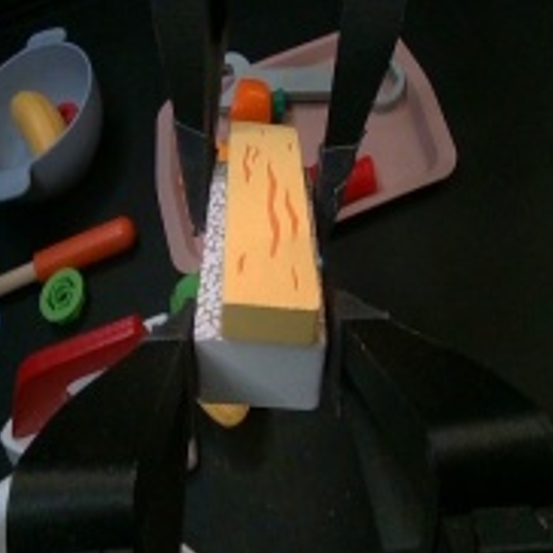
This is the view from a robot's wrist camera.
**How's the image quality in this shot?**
It's a bit soft and low-res, with a dark background.

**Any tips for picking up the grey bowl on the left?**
Grab it by a side handle and keep it level.

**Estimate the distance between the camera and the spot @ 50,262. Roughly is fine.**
373 mm.

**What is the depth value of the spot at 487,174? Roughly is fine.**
368 mm.

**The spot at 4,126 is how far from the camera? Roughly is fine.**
443 mm.

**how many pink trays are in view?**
Just one

